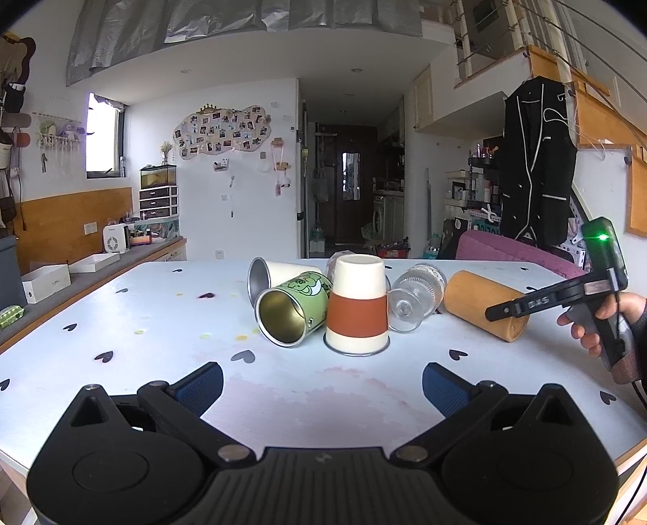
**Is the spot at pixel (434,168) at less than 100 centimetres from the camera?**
Nope.

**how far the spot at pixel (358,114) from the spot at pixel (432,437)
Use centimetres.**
It comes to 413.1 centimetres.

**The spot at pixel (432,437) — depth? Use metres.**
It's roughly 0.065 metres from the lens.

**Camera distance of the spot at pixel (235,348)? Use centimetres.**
The depth is 34.8 centimetres.

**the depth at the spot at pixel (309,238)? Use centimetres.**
407.4 centimetres.

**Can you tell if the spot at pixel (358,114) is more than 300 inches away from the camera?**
Nope.

